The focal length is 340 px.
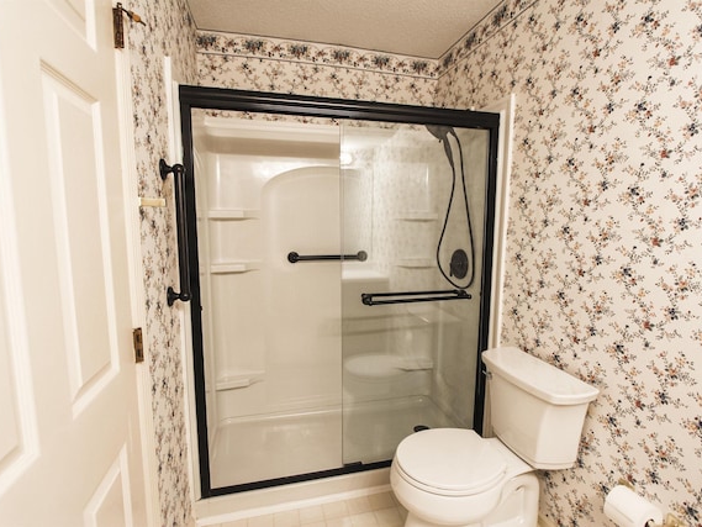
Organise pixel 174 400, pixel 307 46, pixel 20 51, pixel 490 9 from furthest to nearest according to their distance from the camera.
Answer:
pixel 307 46, pixel 490 9, pixel 174 400, pixel 20 51

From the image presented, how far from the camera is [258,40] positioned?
2.09m

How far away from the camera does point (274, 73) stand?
2153 millimetres

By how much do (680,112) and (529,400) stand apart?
1055mm

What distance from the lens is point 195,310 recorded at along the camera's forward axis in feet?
4.95

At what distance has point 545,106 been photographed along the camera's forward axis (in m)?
1.43

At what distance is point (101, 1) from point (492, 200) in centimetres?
164

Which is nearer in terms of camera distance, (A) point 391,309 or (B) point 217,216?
(A) point 391,309

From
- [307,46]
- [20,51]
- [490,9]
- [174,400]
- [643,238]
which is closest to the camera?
[20,51]

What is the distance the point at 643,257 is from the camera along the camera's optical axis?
1.06 m

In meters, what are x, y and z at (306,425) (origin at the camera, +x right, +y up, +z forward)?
(-0.29, -1.08, 2.28)

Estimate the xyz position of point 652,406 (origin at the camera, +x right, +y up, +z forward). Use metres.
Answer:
(0.95, -0.45, 1.05)

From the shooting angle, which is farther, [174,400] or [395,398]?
[395,398]

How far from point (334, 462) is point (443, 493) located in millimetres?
838

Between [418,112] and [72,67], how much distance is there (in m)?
1.30

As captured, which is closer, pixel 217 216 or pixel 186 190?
pixel 186 190

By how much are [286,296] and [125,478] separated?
157 cm

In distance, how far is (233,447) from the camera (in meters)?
2.03

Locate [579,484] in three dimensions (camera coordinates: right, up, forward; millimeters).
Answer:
(896, -865, 1314)

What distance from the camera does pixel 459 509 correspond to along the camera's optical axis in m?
1.17

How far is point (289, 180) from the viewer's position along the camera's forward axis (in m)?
2.35

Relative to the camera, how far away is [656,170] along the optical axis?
1020 millimetres

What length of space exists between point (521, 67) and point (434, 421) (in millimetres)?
1877
